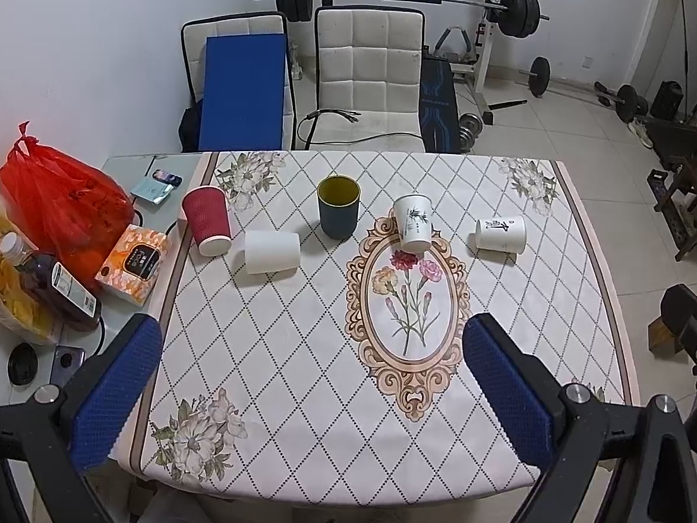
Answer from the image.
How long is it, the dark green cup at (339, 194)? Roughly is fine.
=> It measures roughly 116 millimeters.
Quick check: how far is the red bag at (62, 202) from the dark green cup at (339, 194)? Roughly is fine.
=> 508 millimeters or so.
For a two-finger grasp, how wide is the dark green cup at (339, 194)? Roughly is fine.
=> Looks like 65 millimeters.
